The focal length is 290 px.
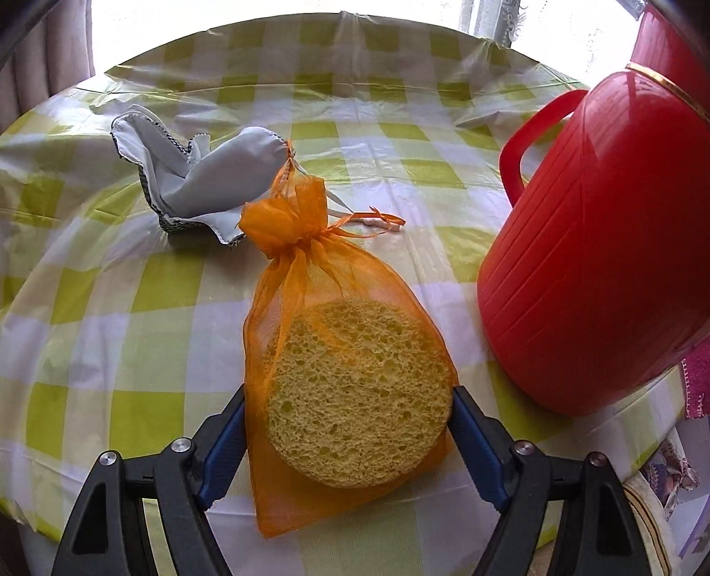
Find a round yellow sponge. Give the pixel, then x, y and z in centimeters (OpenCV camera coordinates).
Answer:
[357, 397], at (0.1, 3.6, 8.9)

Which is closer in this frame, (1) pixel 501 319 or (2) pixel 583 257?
(2) pixel 583 257

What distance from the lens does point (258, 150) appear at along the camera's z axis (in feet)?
0.591

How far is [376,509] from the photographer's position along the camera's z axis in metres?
0.103

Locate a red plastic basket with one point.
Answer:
(601, 250)

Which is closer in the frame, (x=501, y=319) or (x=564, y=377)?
(x=564, y=377)

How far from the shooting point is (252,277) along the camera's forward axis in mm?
176

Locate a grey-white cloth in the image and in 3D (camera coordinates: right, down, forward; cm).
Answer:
(203,176), at (-10.8, -8.2, 17.4)

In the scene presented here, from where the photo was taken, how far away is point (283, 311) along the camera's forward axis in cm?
10.5

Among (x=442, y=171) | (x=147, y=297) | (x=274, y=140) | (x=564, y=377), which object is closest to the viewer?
(x=564, y=377)

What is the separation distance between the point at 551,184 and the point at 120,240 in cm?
31.5

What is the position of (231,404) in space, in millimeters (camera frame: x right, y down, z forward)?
(-45, 42, 91)

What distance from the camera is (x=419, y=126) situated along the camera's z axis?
34.8 cm

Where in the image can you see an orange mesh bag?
(329,305)

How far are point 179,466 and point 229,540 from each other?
0.077 meters

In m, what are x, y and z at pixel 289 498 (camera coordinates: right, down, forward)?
(-0.027, 0.085, 0.090)

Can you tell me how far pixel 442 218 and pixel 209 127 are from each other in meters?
0.323

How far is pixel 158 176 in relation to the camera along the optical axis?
0.572ft

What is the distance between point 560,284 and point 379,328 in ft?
0.252

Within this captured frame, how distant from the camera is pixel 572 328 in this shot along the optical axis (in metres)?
0.093

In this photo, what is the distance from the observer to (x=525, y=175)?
0.300 m
